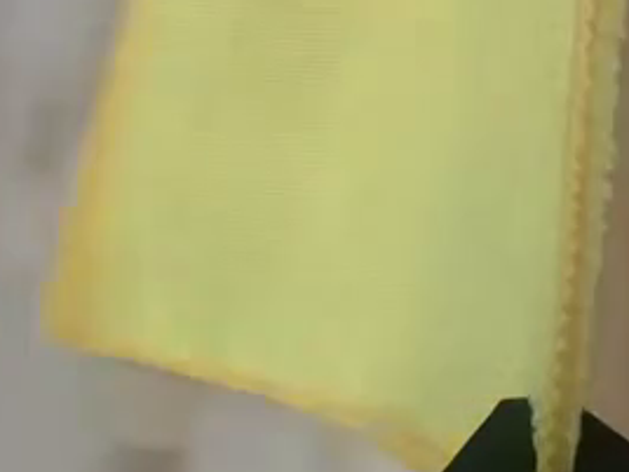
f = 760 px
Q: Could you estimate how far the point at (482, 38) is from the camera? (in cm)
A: 23.9
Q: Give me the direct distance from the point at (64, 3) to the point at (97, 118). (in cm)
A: 5.1
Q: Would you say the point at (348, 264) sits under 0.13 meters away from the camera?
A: nope
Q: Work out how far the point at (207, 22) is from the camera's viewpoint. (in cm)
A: 29.1
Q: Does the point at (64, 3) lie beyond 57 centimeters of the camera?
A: nope
